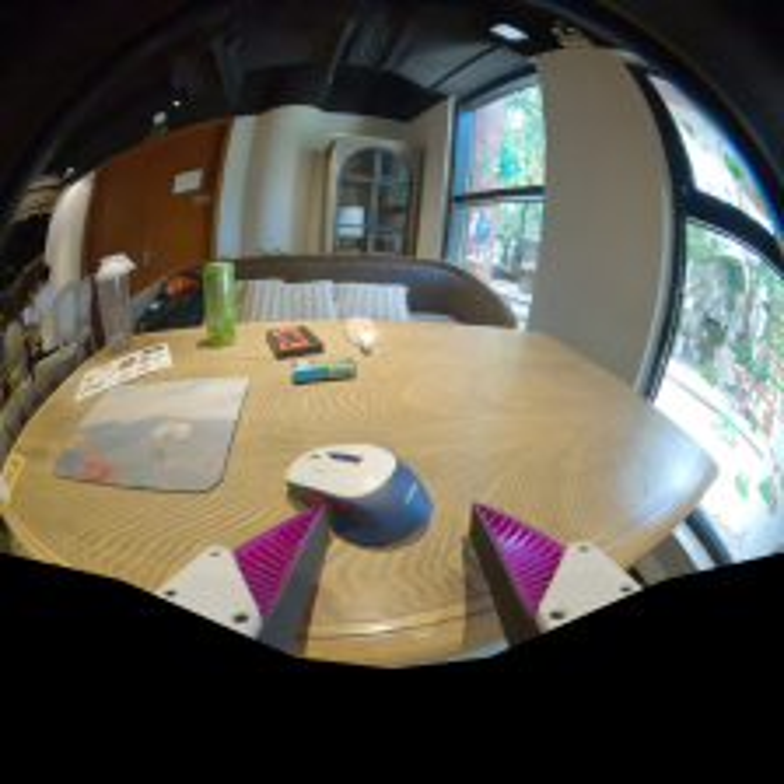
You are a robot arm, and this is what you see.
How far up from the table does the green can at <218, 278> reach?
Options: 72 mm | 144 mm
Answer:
144 mm
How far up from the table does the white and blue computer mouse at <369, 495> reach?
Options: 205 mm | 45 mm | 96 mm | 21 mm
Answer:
45 mm
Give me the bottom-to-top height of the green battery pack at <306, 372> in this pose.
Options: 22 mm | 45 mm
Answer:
22 mm
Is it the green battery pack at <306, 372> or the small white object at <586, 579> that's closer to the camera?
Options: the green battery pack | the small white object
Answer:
the small white object
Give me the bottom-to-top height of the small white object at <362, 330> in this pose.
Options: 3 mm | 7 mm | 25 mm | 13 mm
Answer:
25 mm
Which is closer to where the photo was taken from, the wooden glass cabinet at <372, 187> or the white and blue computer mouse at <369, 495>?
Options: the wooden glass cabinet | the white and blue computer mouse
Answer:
the white and blue computer mouse
